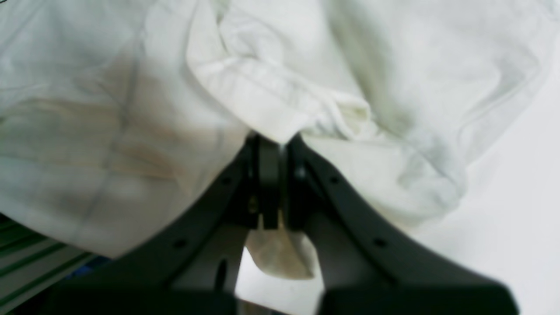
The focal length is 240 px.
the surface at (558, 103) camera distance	13.8 centimetres
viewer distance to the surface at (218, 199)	7.5 centimetres
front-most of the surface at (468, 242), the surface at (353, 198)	the surface at (353, 198)
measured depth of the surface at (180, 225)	6.4 centimetres
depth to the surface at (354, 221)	6.5 centimetres
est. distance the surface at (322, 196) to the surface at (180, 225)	4.4 centimetres
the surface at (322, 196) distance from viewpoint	7.9 centimetres
